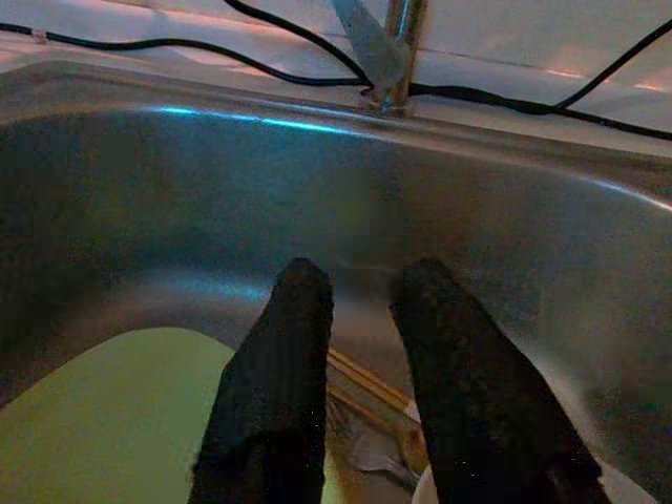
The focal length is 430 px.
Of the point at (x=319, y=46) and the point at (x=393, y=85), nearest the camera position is the point at (x=393, y=85).
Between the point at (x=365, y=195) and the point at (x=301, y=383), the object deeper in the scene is the point at (x=365, y=195).
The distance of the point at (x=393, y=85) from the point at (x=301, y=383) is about 27 cm.
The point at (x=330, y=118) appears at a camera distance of 31 cm.
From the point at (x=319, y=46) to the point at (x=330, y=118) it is 8 cm.
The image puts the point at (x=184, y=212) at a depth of 34 cm.
